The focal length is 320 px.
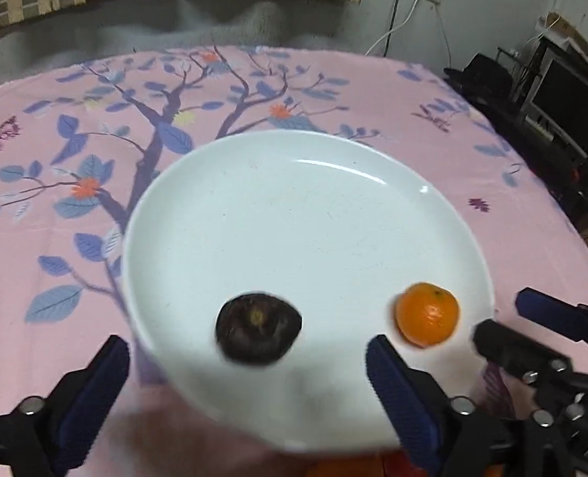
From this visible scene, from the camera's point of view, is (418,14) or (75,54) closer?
(75,54)

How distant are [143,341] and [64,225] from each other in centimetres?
14.0

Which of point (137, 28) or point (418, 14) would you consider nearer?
point (137, 28)

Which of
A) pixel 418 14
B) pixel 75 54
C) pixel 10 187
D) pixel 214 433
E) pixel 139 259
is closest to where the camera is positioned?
pixel 214 433

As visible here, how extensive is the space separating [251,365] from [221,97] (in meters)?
0.31

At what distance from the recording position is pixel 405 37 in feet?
3.23

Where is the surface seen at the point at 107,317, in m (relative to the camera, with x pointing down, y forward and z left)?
(0.049, 0.170, 0.114)

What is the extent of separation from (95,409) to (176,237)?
148 mm

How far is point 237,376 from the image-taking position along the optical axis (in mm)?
160

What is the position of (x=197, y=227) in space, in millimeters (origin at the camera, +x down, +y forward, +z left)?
(-8, 221, 68)

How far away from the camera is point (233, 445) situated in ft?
0.46

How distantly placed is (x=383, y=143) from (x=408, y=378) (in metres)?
0.33

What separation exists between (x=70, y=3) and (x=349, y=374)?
862mm

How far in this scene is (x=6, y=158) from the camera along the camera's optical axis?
0.23m

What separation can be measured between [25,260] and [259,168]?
0.20 m

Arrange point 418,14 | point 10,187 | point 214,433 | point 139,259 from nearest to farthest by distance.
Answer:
1. point 214,433
2. point 139,259
3. point 10,187
4. point 418,14

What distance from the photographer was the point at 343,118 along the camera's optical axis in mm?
384

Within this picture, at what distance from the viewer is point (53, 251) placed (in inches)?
7.38

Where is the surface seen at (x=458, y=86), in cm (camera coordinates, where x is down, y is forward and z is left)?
(-61.0, 107.3, -68.4)

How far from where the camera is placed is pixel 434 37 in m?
1.00

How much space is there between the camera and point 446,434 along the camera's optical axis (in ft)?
0.21

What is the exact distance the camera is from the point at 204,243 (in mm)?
216

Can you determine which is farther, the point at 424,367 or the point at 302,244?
the point at 302,244
